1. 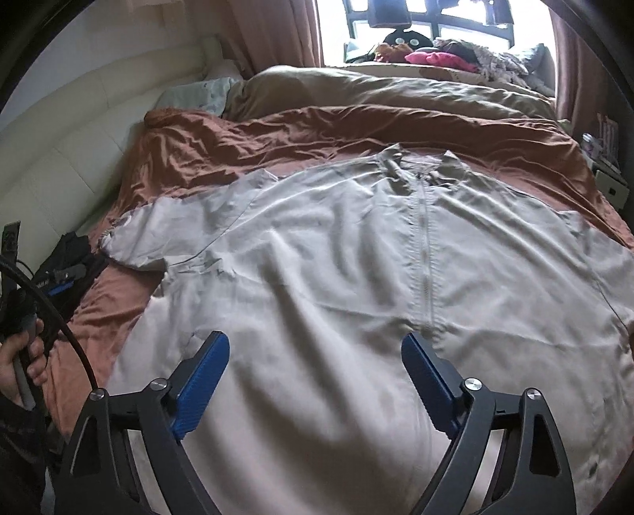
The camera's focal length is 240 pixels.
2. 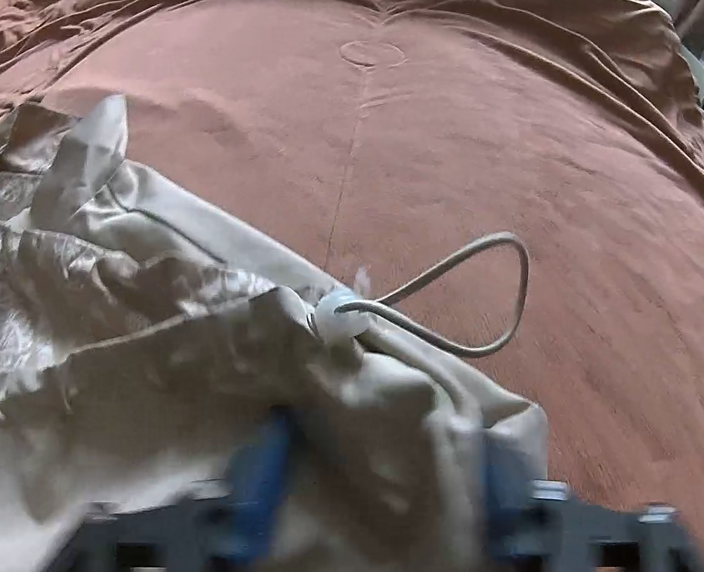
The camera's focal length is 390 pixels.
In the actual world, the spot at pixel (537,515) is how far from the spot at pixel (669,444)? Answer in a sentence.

The spot at pixel (669,444) lies at a distance from the spot at pixel (537,515) of about 167 mm.

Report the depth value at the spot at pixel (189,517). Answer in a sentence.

From the lens, the spot at pixel (189,517) is about 65 mm away.

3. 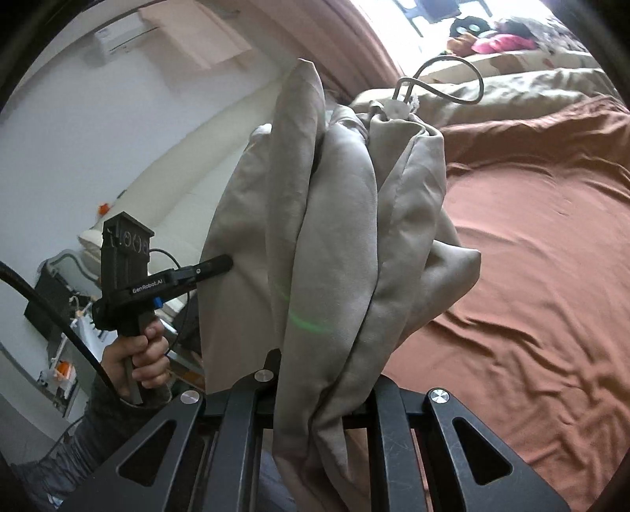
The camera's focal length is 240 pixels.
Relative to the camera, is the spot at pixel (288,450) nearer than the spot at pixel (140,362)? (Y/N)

Y

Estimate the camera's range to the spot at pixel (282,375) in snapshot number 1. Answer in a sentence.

Relative to the camera, the spot at pixel (282,375) in snapshot number 1 sits at a depth of 221 mm.

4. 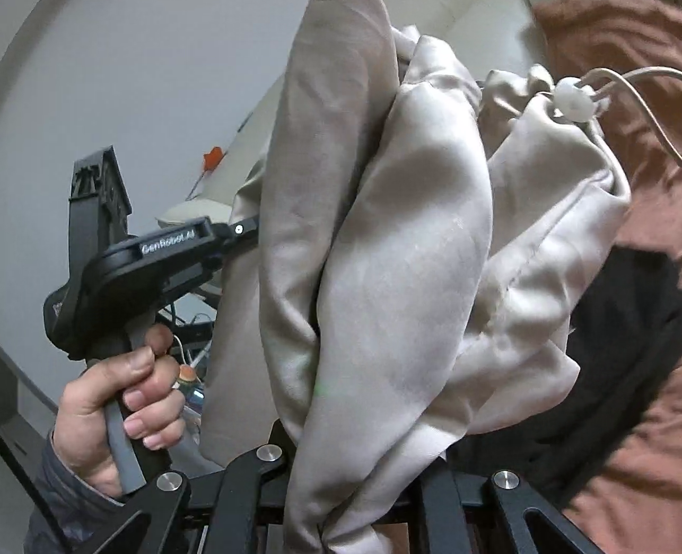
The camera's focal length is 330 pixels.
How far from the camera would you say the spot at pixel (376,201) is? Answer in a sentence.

Relative to the camera, the spot at pixel (376,201) sits at a depth of 91 mm.

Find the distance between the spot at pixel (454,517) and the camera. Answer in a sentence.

From where the picture was taken, the spot at pixel (454,517) is about 63 mm away.

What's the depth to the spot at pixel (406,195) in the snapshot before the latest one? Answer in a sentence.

The spot at pixel (406,195) in the snapshot before the latest one is at a depth of 85 mm.

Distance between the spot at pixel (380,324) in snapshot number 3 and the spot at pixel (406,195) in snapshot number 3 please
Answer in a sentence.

The direct distance between the spot at pixel (380,324) in snapshot number 3 and the spot at pixel (406,195) in snapshot number 3 works out to 47 mm.

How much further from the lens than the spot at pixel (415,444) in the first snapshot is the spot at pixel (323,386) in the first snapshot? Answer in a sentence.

Relative to the spot at pixel (415,444) in the first snapshot, the spot at pixel (323,386) in the first snapshot is further back by 60 mm.

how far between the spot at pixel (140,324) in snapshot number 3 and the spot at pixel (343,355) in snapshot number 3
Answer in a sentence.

The actual distance between the spot at pixel (140,324) in snapshot number 3 and the spot at pixel (343,355) in snapshot number 3 is close to 189 mm.

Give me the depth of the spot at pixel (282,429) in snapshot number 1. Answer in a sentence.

Relative to the camera, the spot at pixel (282,429) in snapshot number 1 sits at a depth of 181 mm.

